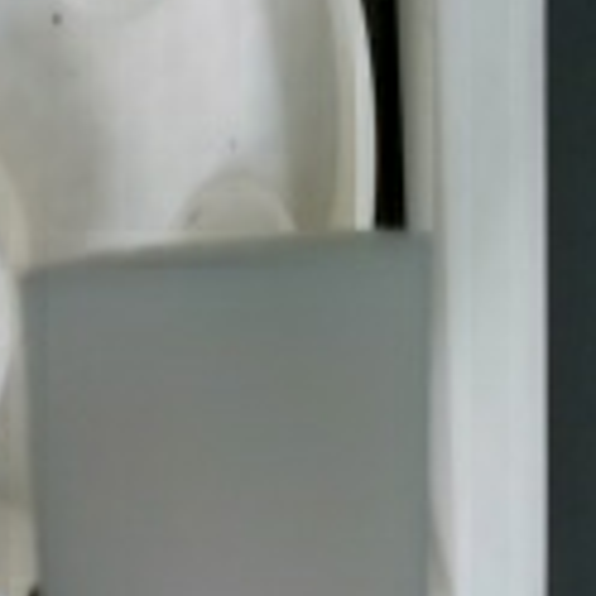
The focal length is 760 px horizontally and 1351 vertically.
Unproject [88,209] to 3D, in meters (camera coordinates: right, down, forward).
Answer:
(-0.042, -0.010, 0.155)

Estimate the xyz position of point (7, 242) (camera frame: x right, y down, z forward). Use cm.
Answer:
(-5.1, -0.6, 13.6)

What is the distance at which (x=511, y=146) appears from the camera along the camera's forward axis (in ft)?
0.46

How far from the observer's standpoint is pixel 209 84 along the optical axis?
157 millimetres

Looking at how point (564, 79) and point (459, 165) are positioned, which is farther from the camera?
point (564, 79)

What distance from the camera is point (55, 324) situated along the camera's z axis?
6.4cm

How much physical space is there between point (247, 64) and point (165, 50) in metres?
0.02

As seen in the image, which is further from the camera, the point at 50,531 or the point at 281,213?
the point at 281,213

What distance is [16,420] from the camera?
0.500ft

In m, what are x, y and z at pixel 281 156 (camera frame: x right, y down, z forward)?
(-0.003, -0.017, 0.157)

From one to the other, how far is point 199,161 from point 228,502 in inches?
3.68

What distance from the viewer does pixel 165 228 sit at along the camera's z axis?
15.7 cm

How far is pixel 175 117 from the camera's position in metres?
0.16

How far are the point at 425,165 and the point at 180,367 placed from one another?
9.0 centimetres

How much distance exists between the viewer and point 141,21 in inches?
6.03

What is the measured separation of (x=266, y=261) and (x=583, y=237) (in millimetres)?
137

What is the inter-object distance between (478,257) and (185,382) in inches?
3.55

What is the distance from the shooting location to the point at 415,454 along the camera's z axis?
2.78 inches

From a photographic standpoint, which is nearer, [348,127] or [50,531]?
[50,531]

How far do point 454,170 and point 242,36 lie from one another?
0.05 metres

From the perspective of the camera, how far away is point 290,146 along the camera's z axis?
0.515ft

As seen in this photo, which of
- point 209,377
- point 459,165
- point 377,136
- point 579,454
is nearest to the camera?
point 209,377

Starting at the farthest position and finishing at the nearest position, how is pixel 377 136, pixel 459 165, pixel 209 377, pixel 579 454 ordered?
pixel 579 454, pixel 377 136, pixel 459 165, pixel 209 377
